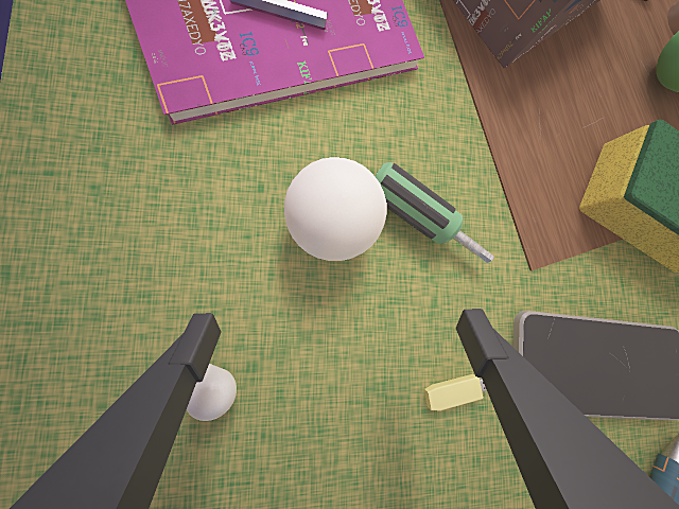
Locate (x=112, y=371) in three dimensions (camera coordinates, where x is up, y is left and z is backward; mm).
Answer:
(-65, 126, -154)

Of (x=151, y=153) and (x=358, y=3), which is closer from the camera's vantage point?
(x=151, y=153)

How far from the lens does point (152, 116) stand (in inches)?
6.74

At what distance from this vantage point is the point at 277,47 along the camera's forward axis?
177mm

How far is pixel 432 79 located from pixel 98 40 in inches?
8.77

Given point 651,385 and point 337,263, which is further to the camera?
point 651,385

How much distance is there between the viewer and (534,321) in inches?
7.52

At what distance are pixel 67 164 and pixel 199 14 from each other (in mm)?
122

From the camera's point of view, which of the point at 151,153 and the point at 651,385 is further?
the point at 651,385

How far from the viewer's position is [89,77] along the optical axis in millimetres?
168

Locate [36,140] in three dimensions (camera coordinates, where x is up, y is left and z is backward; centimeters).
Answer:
(6.6, 17.5, -15.9)

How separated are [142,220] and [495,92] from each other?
266 millimetres

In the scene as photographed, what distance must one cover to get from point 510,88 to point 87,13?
29.6 cm

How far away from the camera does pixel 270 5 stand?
6.78 inches

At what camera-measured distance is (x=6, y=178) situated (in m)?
0.155

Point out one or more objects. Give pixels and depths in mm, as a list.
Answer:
- book [265,51]: 176 mm
- sponge [640,191]: 180 mm
- bulb [212,395]: 138 mm
- screwdriver [424,209]: 168 mm
- plug [454,392]: 178 mm
- ball [335,209]: 127 mm

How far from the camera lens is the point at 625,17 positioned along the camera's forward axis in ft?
0.803

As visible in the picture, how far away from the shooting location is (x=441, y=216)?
169 mm
